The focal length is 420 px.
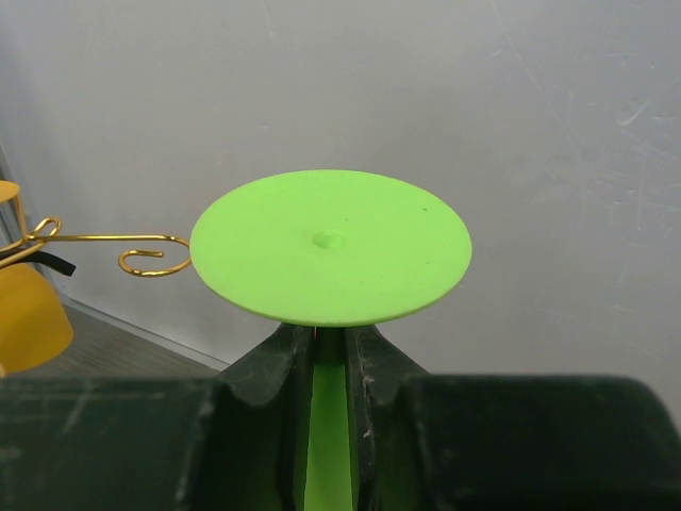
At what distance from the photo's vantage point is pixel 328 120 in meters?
0.37

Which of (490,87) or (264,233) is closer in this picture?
(264,233)

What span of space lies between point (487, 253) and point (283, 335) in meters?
0.29

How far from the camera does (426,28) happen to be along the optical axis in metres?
0.30

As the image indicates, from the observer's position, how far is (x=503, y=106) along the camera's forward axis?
0.990 ft

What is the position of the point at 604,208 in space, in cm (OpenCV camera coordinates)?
(19.7, -3.8, 30.2)

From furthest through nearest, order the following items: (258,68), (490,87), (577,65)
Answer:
1. (258,68)
2. (490,87)
3. (577,65)

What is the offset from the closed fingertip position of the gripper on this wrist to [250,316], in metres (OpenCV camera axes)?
(-0.105, 0.054, 0.384)

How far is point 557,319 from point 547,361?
4.6 centimetres

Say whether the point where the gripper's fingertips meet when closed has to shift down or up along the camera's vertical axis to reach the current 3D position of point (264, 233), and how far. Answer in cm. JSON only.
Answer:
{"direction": "up", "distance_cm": 2.5}

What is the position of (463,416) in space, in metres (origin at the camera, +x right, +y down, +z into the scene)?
(0.010, 0.012, 0.032)

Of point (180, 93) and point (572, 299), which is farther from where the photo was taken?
point (180, 93)

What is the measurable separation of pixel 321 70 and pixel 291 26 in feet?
0.14

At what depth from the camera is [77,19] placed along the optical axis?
43.8 cm

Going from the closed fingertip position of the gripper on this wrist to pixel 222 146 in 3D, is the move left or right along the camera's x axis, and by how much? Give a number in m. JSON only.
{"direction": "left", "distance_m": 0.113}

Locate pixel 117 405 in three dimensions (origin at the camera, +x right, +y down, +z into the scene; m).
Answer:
(-0.017, 0.011, 0.033)

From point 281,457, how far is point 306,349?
0.04 meters

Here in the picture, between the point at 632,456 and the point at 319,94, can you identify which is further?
the point at 319,94

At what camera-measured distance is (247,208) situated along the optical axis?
12.2 cm

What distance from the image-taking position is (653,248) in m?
0.30

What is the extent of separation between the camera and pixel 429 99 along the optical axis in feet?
1.06

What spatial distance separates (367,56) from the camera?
1.077 feet

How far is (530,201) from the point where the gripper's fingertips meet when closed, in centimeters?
24.0

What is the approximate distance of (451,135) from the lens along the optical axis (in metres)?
0.33

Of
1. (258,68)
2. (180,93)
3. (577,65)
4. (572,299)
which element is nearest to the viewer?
(577,65)

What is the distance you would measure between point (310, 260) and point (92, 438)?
0.245 ft

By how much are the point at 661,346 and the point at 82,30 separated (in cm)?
62.5
